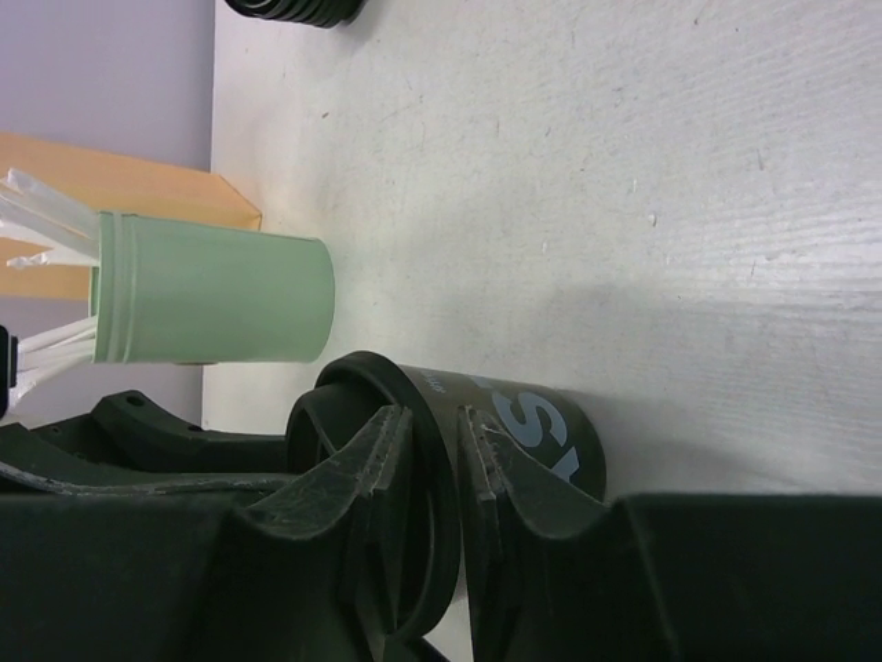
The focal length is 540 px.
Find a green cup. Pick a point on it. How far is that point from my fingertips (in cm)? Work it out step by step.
Where the fingertips would meet: pixel (427, 397), depth ≈ 14.9 cm
Green cup: pixel (185, 293), depth ≈ 35.9 cm
Forward = object depth - fingertip depth = 35.9 - 14.9 = 21.0 cm
Right of the fingertips ≈ -16.5 cm
Down from the fingertips ≈ -4.3 cm
Distance = √(forward² + right² + down²) = √(21.0² + (-16.5)² + (-4.3)²) = 27.1 cm
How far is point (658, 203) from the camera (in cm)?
19.6
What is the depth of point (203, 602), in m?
0.037
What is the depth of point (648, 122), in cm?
20.0
